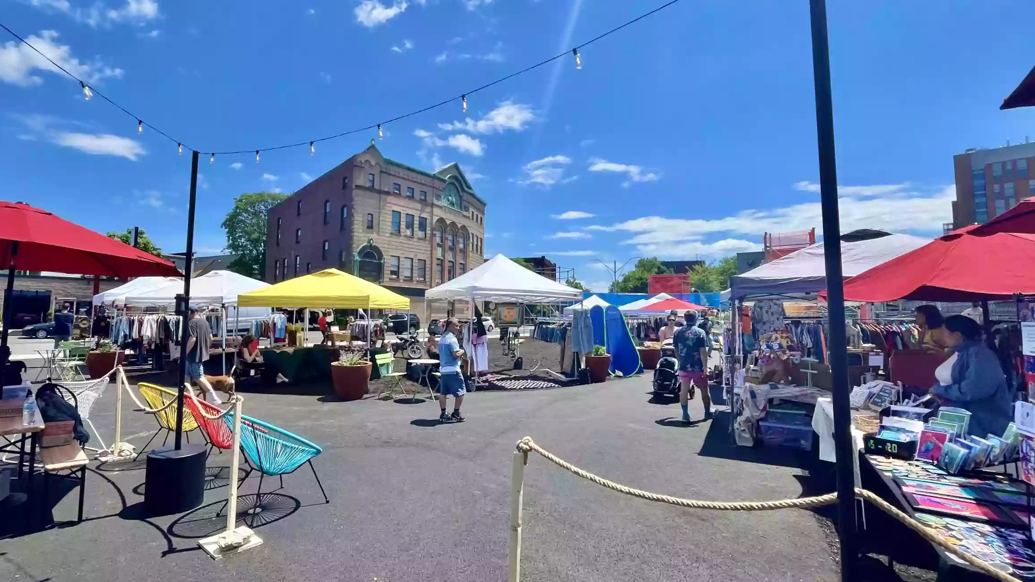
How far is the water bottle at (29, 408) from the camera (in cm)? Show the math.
Edge pixels: (30, 390), (30, 426)
True size ≈ 32.9 cm
Apparent size = 426 - 390 = 36 px
Focal length ≈ 500 px
Depth = focal length * true size / apparent size = 500 * 32.9 / 36 = 456.9 cm
